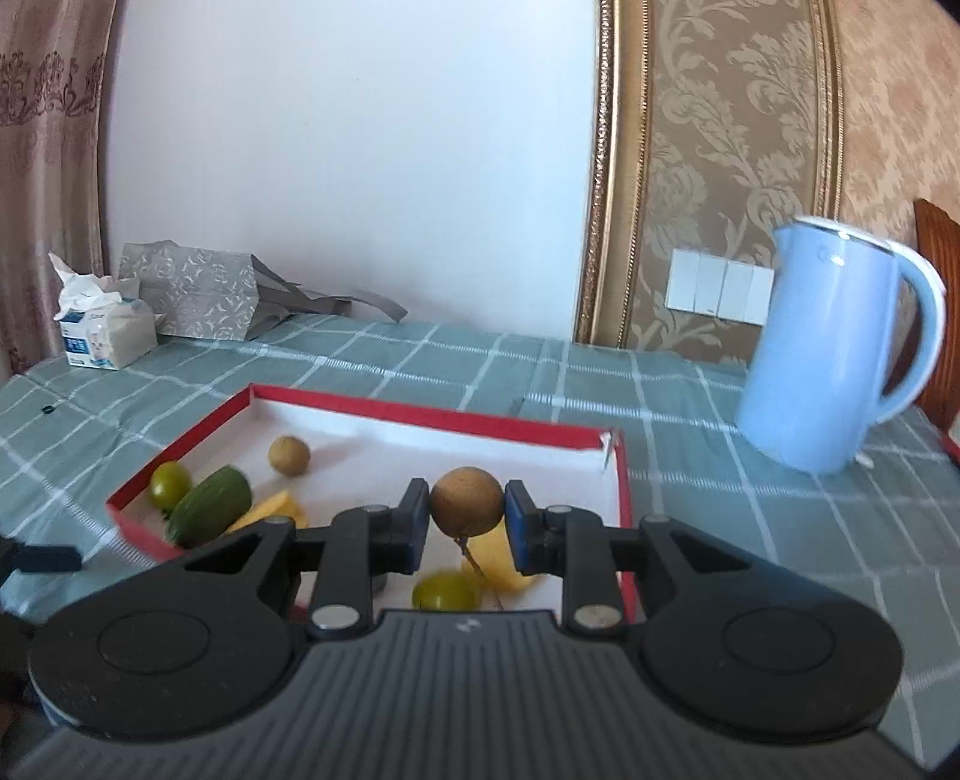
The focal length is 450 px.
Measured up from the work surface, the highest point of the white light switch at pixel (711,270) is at 5 inches.
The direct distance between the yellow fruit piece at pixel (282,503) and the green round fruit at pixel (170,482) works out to 4 inches.
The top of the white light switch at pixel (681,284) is 5 inches above the work surface.
